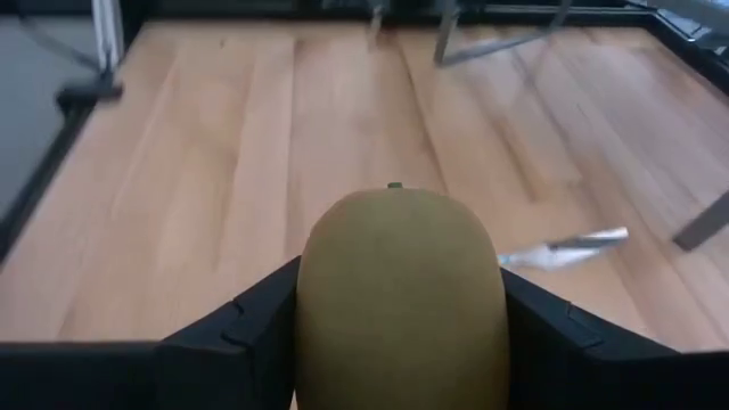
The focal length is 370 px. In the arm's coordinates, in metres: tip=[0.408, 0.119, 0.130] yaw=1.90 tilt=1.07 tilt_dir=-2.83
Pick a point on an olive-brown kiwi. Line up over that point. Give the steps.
Olive-brown kiwi: at (401, 297)
Where the gripper would land: (397, 270)
Gap right in the image ≈ -0.004 m
Gap up in the image ≈ -0.023 m
Image right, in the arm's axes = (cos(yaw), sin(yaw)) = (cos(1.90), sin(1.90)) = (-0.323, 0.946)
Image up, in the arm's axes = (-sin(yaw), cos(yaw)) = (-0.946, -0.323)
Move = gap right × image right + gap up × image up = -0.004 × (-0.323, 0.946) + (-0.023) × (-0.946, -0.323) = (0.023, 0.004) m
New position = tip + move = (0.408, 0.119) + (0.023, 0.004) = (0.431, 0.123) m
Distance to move = √(0.023² + 0.004²) = 0.023 m
Lined up before the move (within 0.02 m)? 0.023 ≥ 0.02, so no
